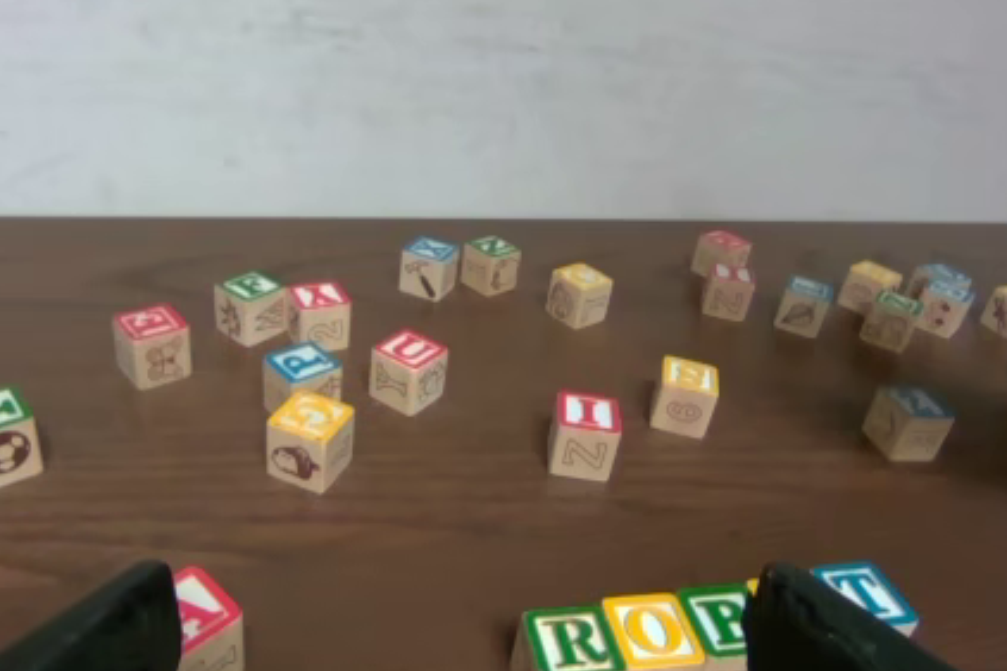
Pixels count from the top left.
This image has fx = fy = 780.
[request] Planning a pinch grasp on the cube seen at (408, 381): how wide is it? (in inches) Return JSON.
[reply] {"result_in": 1.7}
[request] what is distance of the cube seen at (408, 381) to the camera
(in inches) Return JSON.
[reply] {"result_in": 15.6}
